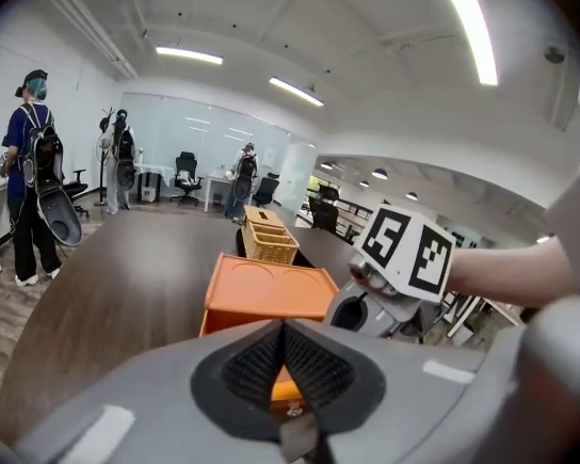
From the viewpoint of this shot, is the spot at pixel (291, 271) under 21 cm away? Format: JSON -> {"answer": false}
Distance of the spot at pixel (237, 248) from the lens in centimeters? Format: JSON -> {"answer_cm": 50}
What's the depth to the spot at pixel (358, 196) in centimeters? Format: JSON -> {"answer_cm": 489}
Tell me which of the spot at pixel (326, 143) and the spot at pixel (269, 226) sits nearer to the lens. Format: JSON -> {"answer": "spot at pixel (269, 226)"}
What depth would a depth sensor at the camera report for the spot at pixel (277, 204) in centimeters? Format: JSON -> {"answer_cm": 487}
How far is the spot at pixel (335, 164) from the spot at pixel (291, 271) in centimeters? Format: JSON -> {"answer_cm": 528}
